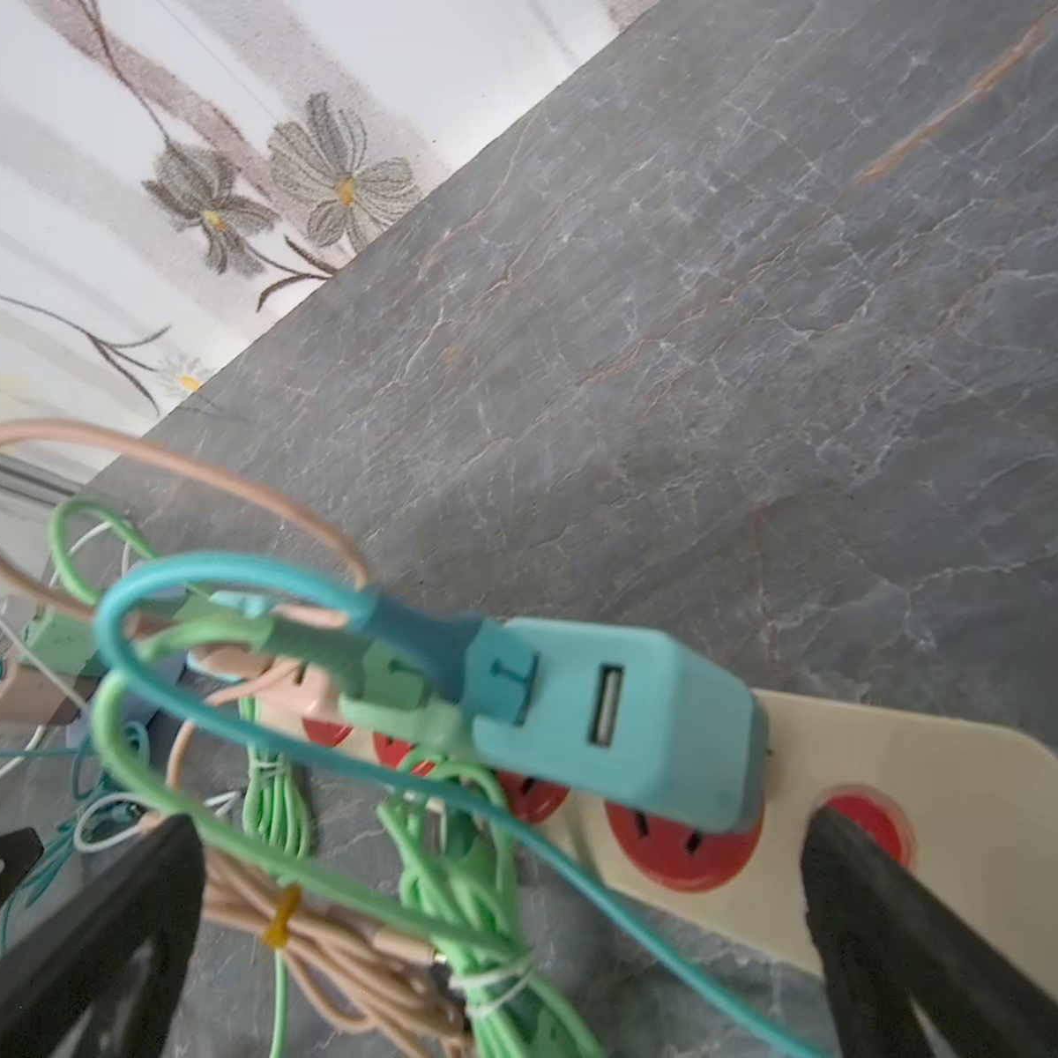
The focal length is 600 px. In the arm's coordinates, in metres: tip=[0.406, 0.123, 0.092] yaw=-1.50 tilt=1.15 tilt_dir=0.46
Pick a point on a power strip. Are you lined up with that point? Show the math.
Power strip: pixel (965, 799)
Going straight down, the gripper lands at: (709, 870)
Gap right in the picture ≈ 0.058 m
Gap up in the picture ≈ 0.010 m
Picture right, in the arm's axes = (cos(yaw), sin(yaw)) = (cos(-1.50), sin(-1.50)) = (0.071, -0.997)
Picture up, in the arm's axes = (-sin(yaw), cos(yaw)) = (0.997, 0.071)
Move = gap right · picture right + gap up · picture up = 0.058 · (0.071, -0.997) + 0.010 · (0.997, 0.071) = (0.014, -0.057) m
Goal = tip + move = (0.406, 0.123) + (0.014, -0.057) = (0.420, 0.066) m
Distance to move = √(0.014² + (-0.057)²) = 0.059 m
Lined up (within 0.02 m)? 0.059 ≥ 0.02, so no
